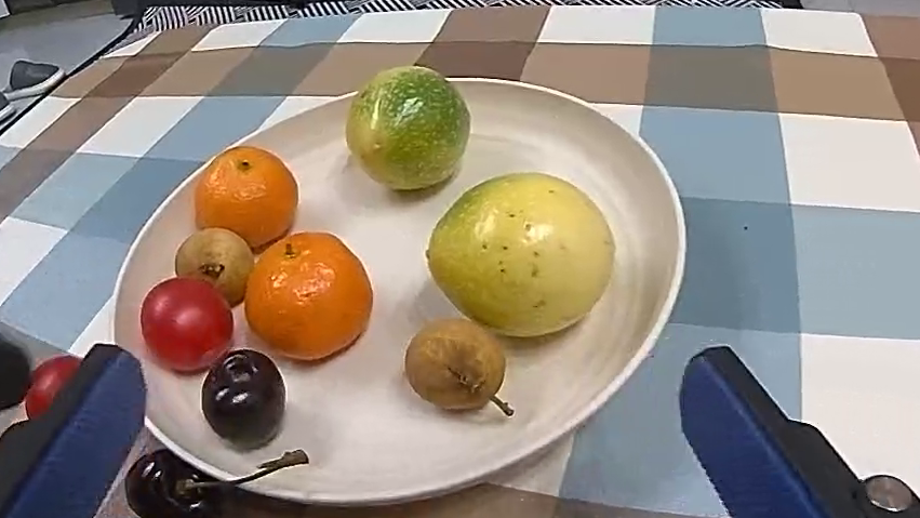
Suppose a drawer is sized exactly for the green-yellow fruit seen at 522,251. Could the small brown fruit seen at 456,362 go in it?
yes
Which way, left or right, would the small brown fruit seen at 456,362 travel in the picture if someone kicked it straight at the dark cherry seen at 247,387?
left
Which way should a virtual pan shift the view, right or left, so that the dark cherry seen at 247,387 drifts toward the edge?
right
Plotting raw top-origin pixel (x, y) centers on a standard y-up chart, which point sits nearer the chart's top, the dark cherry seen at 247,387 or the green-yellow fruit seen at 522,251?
the dark cherry
